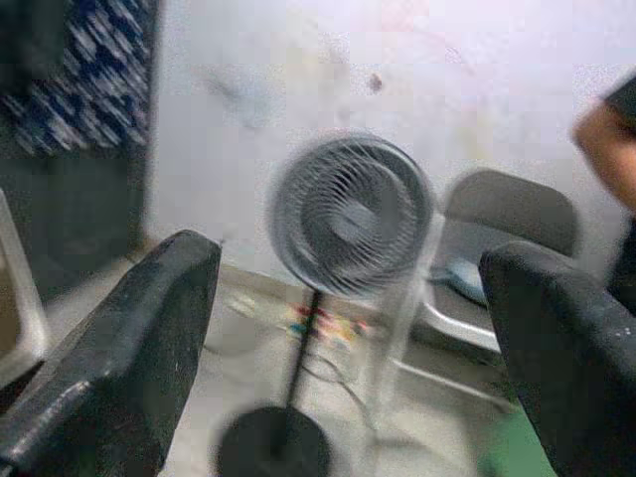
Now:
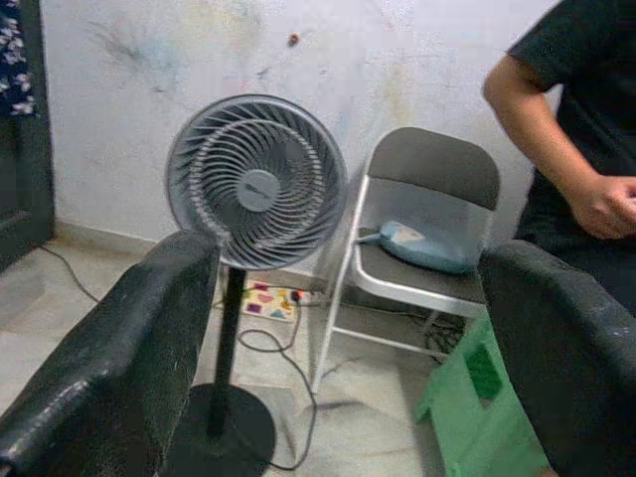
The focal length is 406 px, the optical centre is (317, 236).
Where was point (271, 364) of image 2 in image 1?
[333, 394]
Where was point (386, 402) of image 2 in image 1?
[448, 448]
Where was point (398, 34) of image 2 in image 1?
[480, 80]
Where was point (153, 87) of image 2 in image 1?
[244, 123]
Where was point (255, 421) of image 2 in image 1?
[318, 449]
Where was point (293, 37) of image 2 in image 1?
[377, 82]
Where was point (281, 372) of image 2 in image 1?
[342, 403]
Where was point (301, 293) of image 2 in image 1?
[365, 326]
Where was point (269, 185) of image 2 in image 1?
[365, 218]
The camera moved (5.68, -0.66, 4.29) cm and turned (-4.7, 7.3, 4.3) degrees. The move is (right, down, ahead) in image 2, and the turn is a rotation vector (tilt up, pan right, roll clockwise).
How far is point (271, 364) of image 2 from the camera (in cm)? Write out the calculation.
Match in image 1: (333, 394)
Lens distortion: small
With the camera's turn undone = (333, 394) rotated by (4.7, -7.3, -4.3) degrees = (292, 357)
Disparity in x = 292 - 271 = 21 px
Pixels from centre = 292 - 317 = -25 px
Depth = (focal length · move right - pixels from centre · move ahead) / disparity = (406 · 5.68 - (-25) · 4.29) / 21 = (2306.08 - (-107.25)) / 21 = 2413.33 / 21 = 114.9 cm
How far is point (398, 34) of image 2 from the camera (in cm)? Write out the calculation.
Match in image 1: (480, 80)
Lens distortion: small
With the camera's turn undone = (480, 80) rotated by (4.7, -7.3, -4.3) degrees = (414, 38)
Disparity in x = 414 - 398 = 16 px
Pixels from centre = 414 - 317 = 97 px
Depth = (focal length · move right - pixels from centre · move ahead) / disparity = (406 · 5.68 - 97 · 4.29) / 16 = (2306.08 - 416.13) / 16 = 1889.95 / 16 = 118.1 cm
